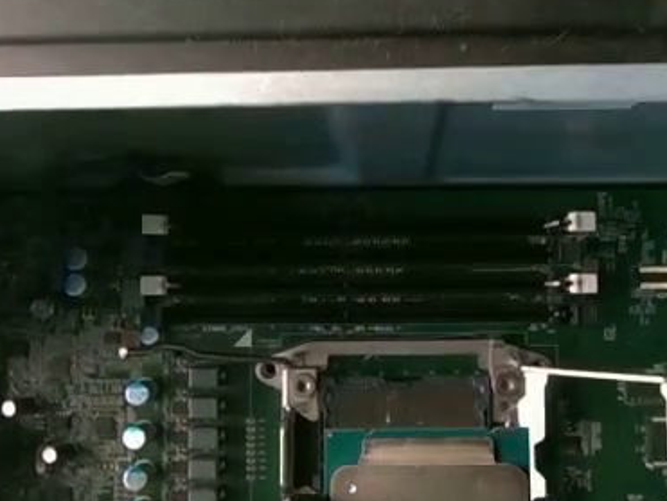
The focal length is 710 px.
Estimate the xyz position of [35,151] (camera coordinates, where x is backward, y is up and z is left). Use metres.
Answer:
(-0.205, 0.028, 0.084)

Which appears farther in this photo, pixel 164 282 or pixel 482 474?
pixel 164 282

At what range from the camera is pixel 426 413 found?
24.4 centimetres

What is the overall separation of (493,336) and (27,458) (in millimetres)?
169

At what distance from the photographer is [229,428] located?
0.828 ft

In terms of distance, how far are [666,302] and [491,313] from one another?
6.2cm

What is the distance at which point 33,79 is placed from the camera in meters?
0.11

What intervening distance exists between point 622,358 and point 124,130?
178mm

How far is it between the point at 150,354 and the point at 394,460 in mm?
132

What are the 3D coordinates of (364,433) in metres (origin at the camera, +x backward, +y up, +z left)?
(-0.153, -0.039, -0.007)

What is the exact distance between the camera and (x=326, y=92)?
0.10m

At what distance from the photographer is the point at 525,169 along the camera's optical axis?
227 mm

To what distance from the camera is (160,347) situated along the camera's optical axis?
10.04 inches

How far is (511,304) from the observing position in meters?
0.24

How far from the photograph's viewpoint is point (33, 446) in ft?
0.85

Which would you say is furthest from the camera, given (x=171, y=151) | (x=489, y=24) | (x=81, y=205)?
(x=81, y=205)

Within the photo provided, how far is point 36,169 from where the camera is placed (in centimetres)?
22.8

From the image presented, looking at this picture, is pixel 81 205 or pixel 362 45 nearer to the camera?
pixel 362 45

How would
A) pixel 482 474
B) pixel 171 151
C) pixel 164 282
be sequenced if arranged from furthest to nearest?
pixel 164 282 → pixel 171 151 → pixel 482 474

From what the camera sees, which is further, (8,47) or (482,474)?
(482,474)

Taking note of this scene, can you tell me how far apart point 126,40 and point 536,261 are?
17.2 cm

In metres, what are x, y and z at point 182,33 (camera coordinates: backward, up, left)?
(-0.107, 0.032, 0.022)

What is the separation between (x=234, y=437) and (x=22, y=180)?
4.43 inches
